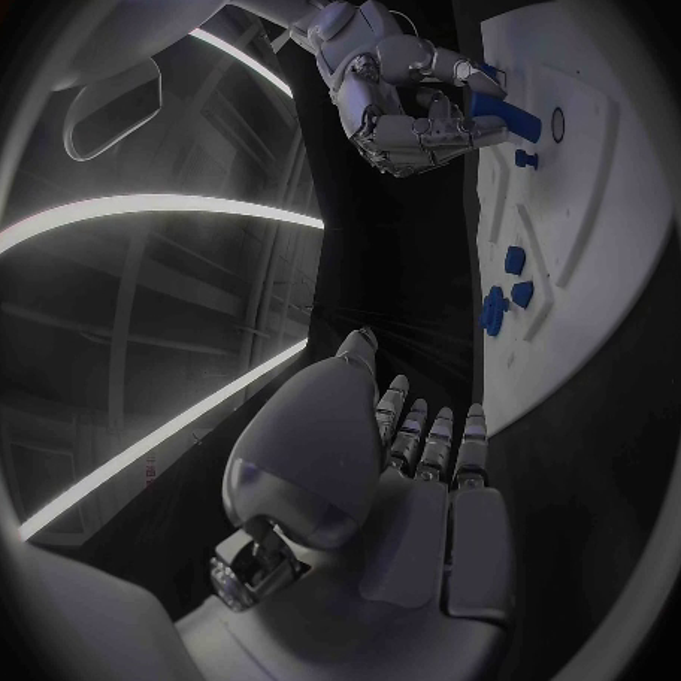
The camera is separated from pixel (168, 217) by 1.37m.
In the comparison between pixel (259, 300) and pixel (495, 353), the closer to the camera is pixel (495, 353).
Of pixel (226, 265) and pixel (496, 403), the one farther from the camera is pixel (226, 265).
